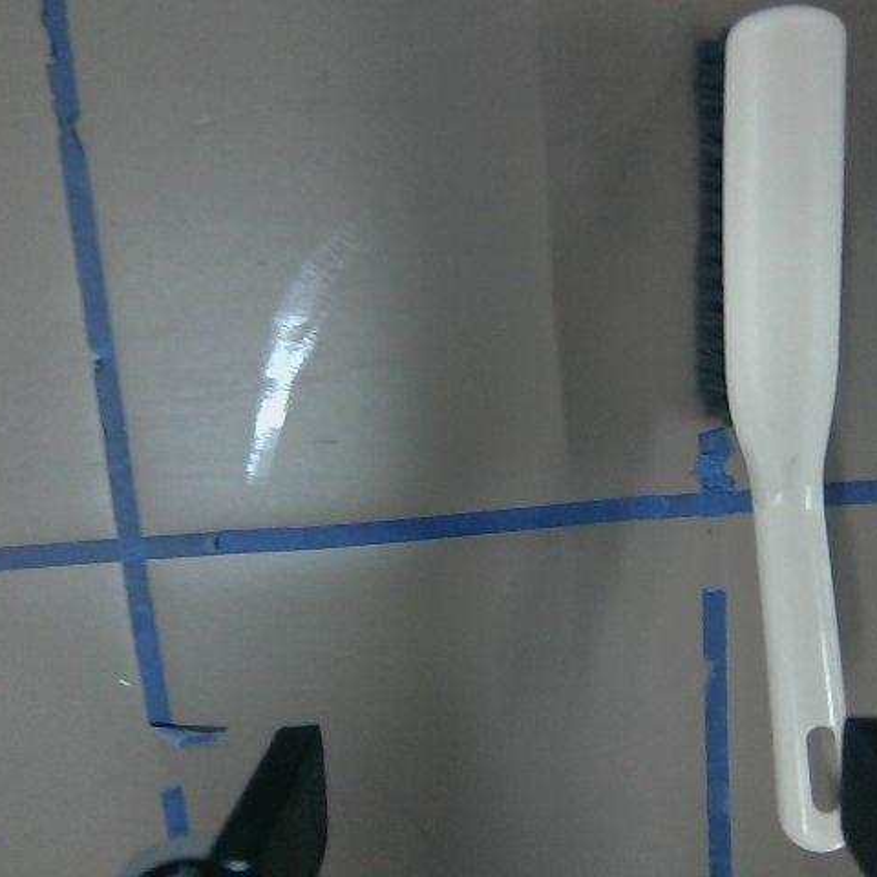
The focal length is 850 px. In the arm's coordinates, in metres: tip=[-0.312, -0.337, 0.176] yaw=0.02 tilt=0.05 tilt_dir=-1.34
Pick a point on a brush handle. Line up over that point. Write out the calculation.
Brush handle: pixel (788, 50)
Spot straight below the gripper: (539, 505)
Gap right in the image ≈ 0.077 m
Gap up in the image ≈ 0.158 m
Image right, in the arm's axes = (cos(yaw), sin(yaw)) = (cos(0.02), sin(0.02)) = (1.000, 0.020)
Image up, in the arm's axes = (-sin(yaw), cos(yaw)) = (-0.020, 1.000)
Move = gap right * image right + gap up * image up = 0.077 * (1.000, 0.020) + 0.158 * (-0.020, 1.000) = (0.074, 0.160) m
Goal = tip + move = (-0.312, -0.337) + (0.074, 0.160) = (-0.238, -0.177) m
Distance to move = sqrt(0.074^2 + 0.160^2) = 0.176 m
Already lined up (within 0.02 m)? 0.176 >= 0.02, so no
